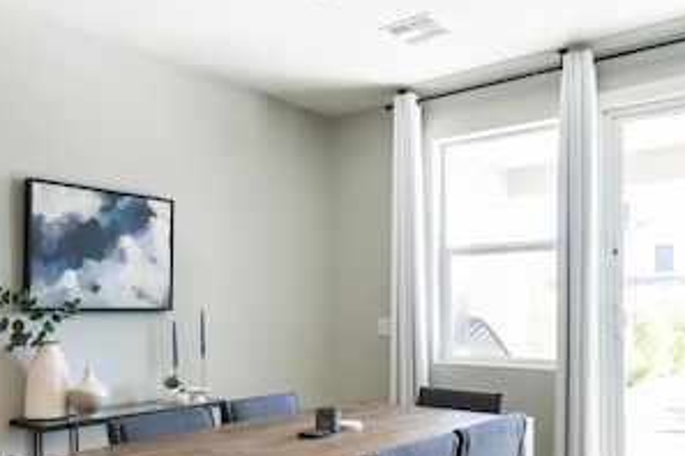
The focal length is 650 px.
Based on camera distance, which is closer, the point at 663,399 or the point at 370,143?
the point at 663,399

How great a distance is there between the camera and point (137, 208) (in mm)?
3601

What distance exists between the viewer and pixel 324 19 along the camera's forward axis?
11.2 feet

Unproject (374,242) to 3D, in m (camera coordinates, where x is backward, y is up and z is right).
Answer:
(-4.71, -0.13, 0.23)

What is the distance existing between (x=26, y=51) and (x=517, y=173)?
2.91 meters

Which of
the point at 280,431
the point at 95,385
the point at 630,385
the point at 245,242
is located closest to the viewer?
the point at 280,431

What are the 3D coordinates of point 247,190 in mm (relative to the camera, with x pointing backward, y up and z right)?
(-4345, 230, -622)

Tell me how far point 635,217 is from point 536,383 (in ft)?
3.67

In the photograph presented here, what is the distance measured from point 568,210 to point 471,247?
87 cm

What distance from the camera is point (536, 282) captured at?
13.3 feet

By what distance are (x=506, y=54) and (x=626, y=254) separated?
1337 millimetres

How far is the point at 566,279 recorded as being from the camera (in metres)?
3.63

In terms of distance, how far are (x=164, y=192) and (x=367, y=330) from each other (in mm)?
1751

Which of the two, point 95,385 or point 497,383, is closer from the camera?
point 95,385

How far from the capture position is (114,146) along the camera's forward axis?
11.8ft

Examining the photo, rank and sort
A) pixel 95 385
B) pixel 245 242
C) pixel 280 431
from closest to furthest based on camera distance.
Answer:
pixel 280 431, pixel 95 385, pixel 245 242

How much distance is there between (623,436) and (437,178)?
6.55 ft

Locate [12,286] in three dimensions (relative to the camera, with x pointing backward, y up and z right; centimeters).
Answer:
(-307, -29, -156)

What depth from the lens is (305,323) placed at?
4.66 metres

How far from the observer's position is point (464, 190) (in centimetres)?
455

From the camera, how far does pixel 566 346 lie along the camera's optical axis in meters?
3.58

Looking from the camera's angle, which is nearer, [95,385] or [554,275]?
[95,385]

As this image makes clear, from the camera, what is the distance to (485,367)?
4102mm
